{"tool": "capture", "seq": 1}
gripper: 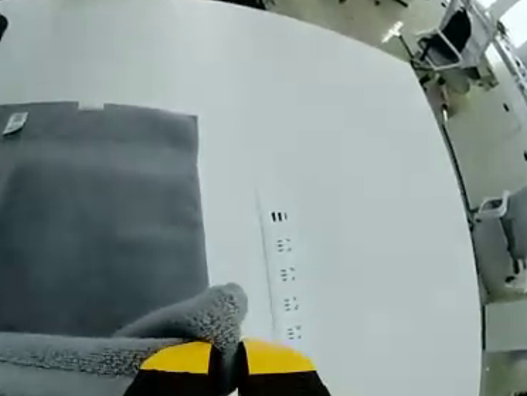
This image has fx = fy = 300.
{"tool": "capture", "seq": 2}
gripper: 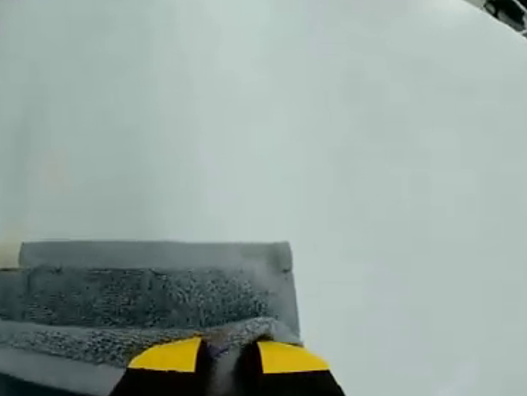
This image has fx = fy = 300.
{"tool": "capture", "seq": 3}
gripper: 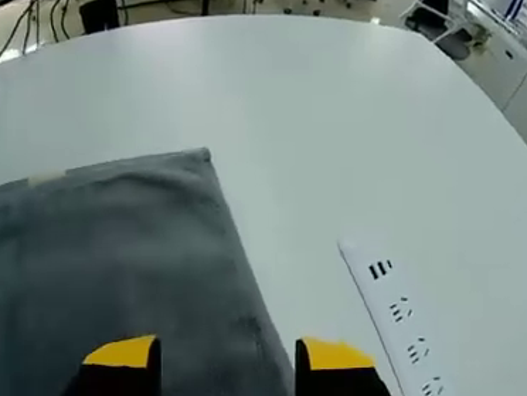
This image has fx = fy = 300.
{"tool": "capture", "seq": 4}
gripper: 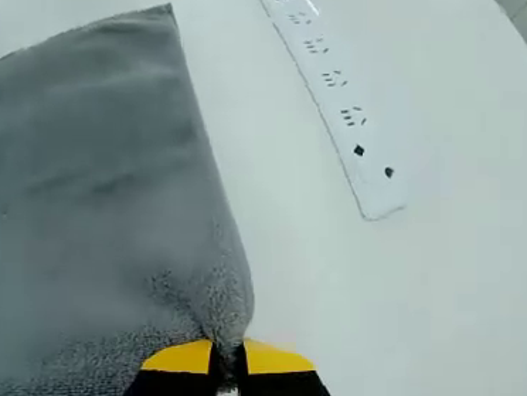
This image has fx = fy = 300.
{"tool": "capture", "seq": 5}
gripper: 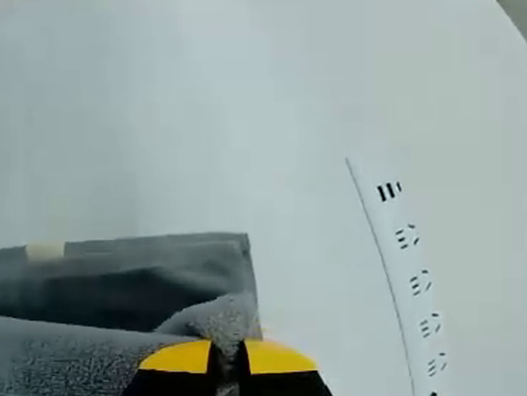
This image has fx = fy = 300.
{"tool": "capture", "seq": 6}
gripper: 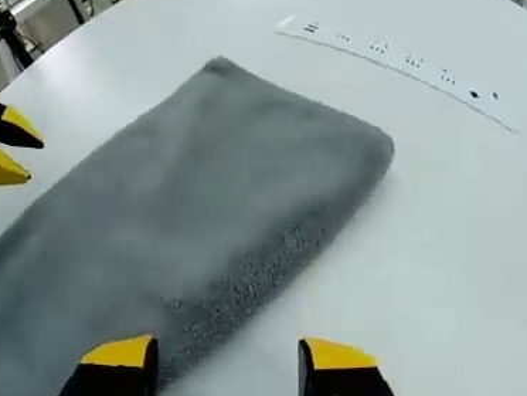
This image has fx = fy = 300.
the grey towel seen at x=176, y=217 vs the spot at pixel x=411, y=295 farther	The grey towel seen at x=176, y=217
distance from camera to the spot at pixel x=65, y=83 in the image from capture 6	33.8 cm
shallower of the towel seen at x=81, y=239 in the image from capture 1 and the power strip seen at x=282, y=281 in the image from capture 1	The towel
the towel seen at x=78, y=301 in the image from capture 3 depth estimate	17.9 cm
